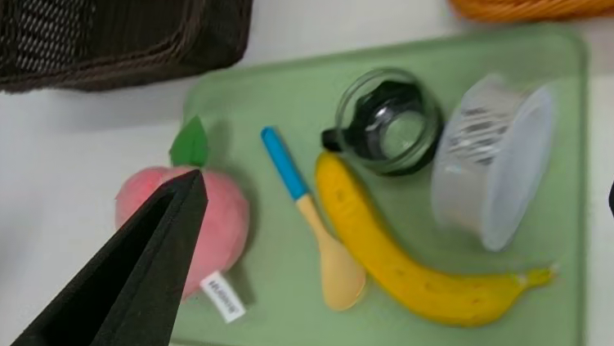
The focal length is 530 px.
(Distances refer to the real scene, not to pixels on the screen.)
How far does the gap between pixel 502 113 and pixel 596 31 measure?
14.5 cm

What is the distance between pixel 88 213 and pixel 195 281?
0.790 ft

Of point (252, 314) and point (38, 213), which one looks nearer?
point (252, 314)

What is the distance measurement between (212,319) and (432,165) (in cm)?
24.5

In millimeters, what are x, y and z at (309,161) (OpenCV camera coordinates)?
(3, -10, 476)

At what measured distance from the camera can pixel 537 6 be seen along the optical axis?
309 millimetres

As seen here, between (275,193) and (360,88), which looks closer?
(360,88)

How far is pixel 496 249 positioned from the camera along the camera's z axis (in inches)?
13.15

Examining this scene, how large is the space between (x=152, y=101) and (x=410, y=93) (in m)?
0.324

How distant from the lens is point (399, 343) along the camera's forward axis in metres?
0.387

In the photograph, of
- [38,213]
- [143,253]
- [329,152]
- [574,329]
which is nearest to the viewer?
[143,253]

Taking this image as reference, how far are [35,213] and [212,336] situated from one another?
325mm

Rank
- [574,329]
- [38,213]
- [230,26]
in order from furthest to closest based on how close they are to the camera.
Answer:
[38,213], [230,26], [574,329]

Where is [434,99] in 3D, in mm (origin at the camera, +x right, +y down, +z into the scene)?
(95, -55, 391)

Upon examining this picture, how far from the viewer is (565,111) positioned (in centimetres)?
36.7

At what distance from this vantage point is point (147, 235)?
9.9 cm

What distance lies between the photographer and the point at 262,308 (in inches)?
18.16

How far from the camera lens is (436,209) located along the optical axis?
0.326 meters

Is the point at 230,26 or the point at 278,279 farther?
the point at 230,26

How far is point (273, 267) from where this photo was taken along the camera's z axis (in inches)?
18.35

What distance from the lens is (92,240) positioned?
60.7 cm

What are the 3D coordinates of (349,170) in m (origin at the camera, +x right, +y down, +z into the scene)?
(0.037, -0.002, 0.450)

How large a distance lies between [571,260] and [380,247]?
0.131m
